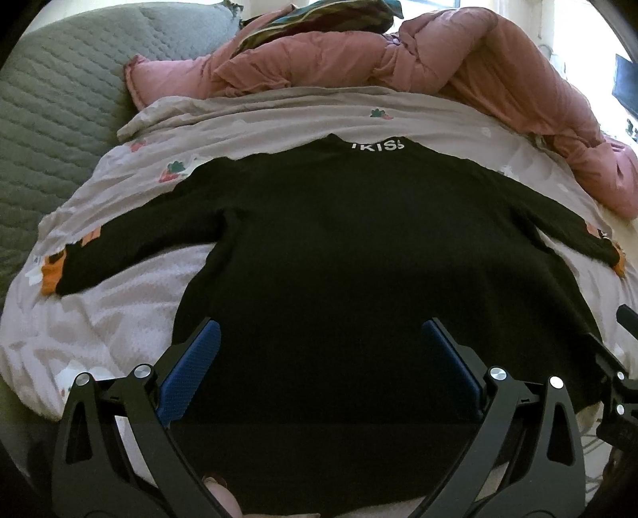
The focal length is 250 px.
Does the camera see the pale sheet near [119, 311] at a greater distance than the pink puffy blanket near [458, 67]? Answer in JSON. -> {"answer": false}
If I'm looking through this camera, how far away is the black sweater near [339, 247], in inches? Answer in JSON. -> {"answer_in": 8.4}
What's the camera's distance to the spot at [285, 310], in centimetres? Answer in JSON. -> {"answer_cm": 17.2}
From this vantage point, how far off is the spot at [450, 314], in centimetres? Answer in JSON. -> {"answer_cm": 16.4}
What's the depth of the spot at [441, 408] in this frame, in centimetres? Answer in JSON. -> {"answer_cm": 12.3}
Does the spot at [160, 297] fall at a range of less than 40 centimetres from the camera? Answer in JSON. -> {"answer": true}
